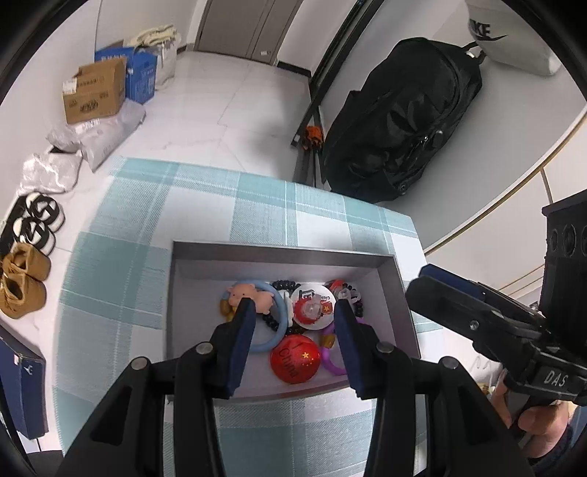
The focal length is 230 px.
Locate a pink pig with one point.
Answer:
(253, 294)

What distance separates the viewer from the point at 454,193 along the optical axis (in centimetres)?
34.5

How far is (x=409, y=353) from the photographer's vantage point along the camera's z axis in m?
0.16

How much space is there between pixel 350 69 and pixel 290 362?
1237mm

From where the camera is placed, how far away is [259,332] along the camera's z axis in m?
0.18

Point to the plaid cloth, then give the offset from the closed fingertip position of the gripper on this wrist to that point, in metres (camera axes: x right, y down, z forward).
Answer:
(206, 197), offset (-0.091, -0.090, 0.091)

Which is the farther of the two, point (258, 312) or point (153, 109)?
point (153, 109)

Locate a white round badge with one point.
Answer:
[313, 304]

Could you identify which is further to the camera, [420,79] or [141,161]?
[420,79]

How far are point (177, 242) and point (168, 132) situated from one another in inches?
38.70

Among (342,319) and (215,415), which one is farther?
(215,415)

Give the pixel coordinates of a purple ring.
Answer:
(331, 361)

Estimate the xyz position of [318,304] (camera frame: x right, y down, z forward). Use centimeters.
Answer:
(2.1, 4.6, 18.8)

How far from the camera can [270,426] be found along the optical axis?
0.459ft

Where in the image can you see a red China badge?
(295, 358)

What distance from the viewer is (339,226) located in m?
0.27

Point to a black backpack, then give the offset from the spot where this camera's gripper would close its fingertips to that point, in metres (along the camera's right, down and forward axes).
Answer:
(404, 120), offset (0.195, -0.262, 0.185)

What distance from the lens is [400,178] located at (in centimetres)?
40.0

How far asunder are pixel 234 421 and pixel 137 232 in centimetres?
18.3

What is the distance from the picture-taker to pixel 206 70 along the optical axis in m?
1.22

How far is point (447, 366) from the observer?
0.203 ft

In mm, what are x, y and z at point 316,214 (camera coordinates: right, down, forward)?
(28, -43, 269)

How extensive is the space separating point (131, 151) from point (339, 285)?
951mm
